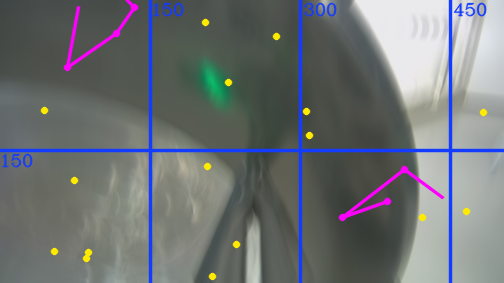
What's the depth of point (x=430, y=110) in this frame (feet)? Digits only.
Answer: 5.0
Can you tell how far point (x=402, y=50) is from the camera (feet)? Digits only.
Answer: 4.4
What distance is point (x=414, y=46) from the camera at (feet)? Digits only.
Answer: 4.5
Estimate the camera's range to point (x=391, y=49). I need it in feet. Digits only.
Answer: 4.3
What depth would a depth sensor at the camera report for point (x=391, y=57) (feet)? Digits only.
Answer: 4.4
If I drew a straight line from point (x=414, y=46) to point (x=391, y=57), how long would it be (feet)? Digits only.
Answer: 0.8
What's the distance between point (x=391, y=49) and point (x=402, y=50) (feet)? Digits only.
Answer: 0.4
